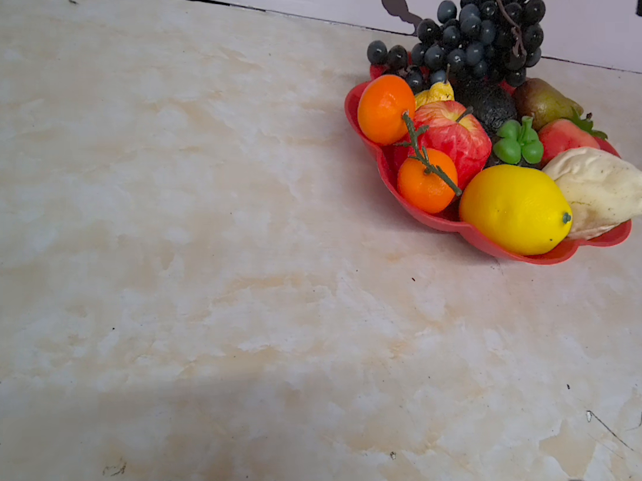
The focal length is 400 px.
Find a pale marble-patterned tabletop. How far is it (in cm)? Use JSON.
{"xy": [162, 254], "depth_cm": 26.0}
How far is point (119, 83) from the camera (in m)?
0.338
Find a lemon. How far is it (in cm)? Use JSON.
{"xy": [514, 210], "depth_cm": 26.5}
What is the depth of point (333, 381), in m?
0.240
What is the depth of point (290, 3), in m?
0.496
